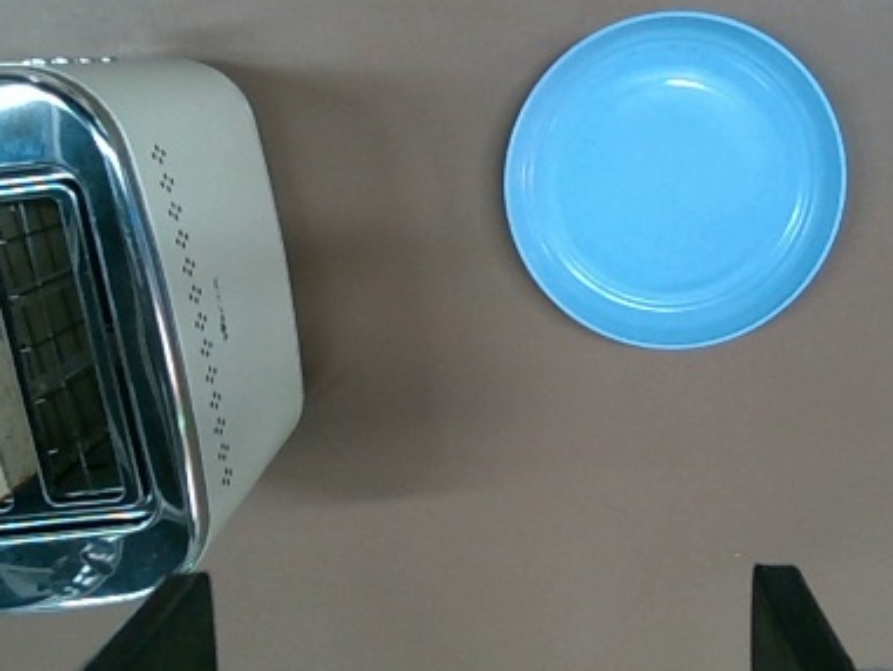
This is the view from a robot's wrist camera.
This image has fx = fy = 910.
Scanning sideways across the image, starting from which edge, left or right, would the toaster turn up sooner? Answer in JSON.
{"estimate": "left"}
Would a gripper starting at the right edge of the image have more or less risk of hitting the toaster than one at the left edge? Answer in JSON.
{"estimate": "less"}
